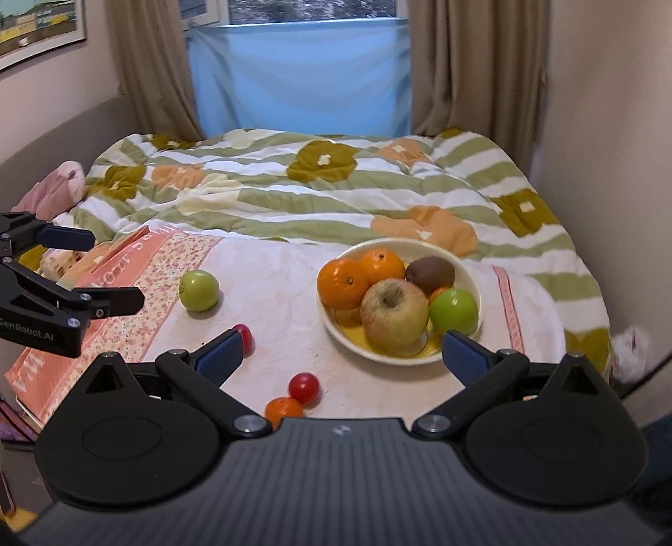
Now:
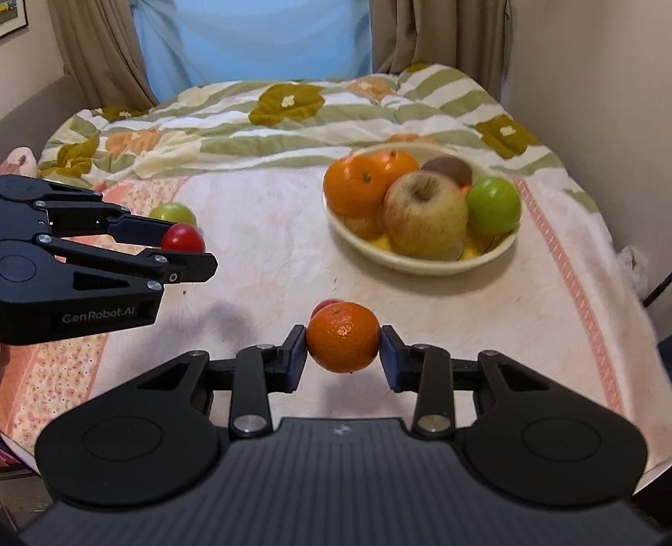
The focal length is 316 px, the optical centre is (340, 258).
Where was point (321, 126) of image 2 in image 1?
[351, 190]
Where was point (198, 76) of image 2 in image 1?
[246, 116]
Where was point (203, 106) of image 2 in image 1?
[247, 150]
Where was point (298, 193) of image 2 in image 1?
[304, 274]
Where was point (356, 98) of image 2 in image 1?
[386, 165]
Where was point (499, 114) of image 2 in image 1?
[522, 188]
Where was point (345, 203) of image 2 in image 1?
[331, 299]
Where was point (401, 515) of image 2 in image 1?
on the gripper
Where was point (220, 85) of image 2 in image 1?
[265, 131]
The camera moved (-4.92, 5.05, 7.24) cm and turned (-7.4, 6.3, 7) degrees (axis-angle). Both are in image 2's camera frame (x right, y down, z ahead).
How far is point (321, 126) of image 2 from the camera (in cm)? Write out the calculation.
Same point in image 1: (351, 190)
Lens distortion: too large to triangulate
Depth by eye: about 81.9 cm
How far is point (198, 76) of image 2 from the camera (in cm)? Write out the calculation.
Same point in image 1: (246, 116)
Lens distortion: too large to triangulate
Depth by eye: about 127.3 cm
